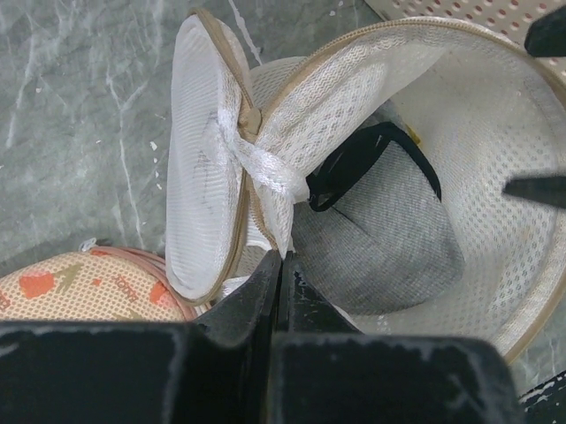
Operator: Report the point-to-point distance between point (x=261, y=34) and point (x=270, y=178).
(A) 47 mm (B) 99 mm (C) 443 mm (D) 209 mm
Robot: D
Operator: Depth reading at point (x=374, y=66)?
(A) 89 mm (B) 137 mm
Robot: B
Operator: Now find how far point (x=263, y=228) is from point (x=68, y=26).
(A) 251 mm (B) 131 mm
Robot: A
